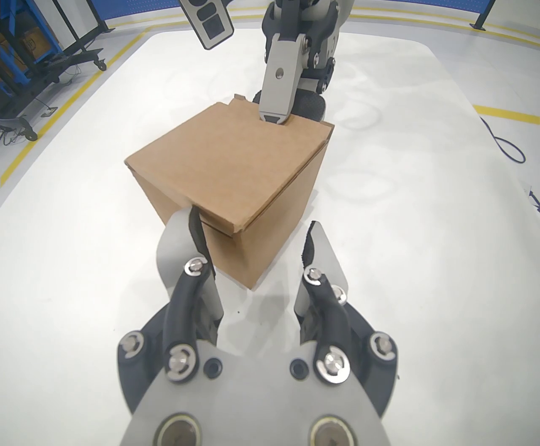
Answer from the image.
**Of the carton at (228, 177) and pixel (399, 289), which lies nearer to the camera? Reply in plain English.**
The carton at (228, 177) is nearer.

**Please report the distance between the lens and pixel (382, 287). (in m) Round it. Reply in plain English.**
0.15 meters, roughly.

**Need depth of pixel (91, 52) from the camera. (in m) Round it. Reply in plain English.**
The depth is 1.67 meters.

**Let me know the depth of pixel (162, 184). (in m) Round it. Reply in plain English.**
Roughly 0.11 meters.

**Is it the case that pixel (282, 121) lies farther from the camera than pixel (82, 103)? Answer yes or no.**
No

**Estimate how far from the lens pixel (101, 199) is. (in m) Round it. Reply in plain English.**
Approximately 0.21 meters.

